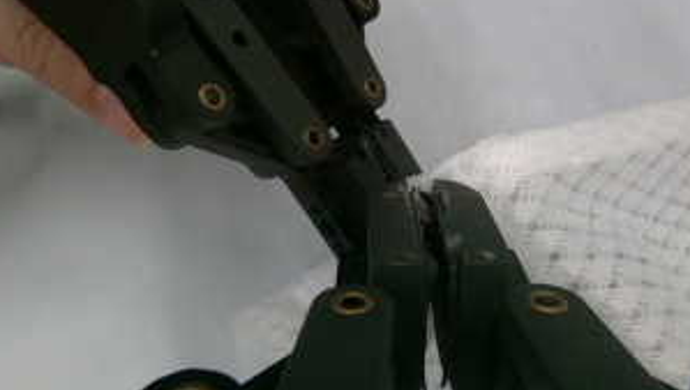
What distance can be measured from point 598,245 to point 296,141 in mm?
99

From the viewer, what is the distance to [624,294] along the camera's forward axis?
0.448 feet

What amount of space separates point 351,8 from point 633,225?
105 millimetres

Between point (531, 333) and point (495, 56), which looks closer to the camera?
point (531, 333)

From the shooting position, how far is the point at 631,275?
139 millimetres

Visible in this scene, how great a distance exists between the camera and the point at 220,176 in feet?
0.64

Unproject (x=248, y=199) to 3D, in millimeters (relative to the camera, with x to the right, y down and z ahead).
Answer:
(-35, 2, 187)

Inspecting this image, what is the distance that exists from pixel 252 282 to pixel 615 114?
0.14 metres

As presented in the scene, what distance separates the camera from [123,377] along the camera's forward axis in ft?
0.55

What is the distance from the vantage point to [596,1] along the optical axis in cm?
19.3

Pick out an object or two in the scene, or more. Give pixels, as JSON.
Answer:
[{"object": "mesh", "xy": [686, 234]}]

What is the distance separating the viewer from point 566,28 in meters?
0.19

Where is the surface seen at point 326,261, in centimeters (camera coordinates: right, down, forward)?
(-0.6, 2.2, 16.7)

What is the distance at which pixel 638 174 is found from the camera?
0.15 metres

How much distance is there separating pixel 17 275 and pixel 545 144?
0.653 ft

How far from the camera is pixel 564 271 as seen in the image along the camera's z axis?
0.471 ft

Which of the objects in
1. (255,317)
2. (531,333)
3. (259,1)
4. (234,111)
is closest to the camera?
(531,333)

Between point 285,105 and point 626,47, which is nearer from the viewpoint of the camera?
point 285,105
